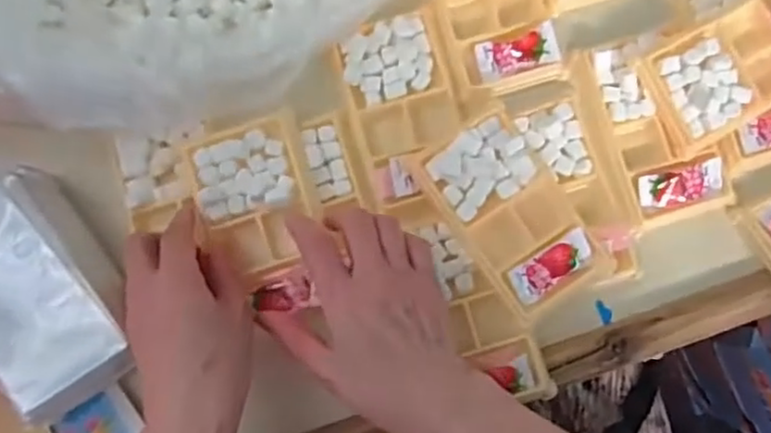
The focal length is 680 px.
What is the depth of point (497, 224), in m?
0.440
